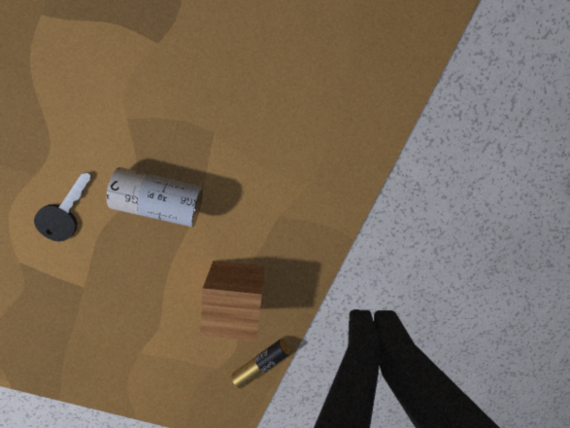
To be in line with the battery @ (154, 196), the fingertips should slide 4.6 inches left.
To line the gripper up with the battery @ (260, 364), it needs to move 2.5 inches left.
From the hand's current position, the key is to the left.
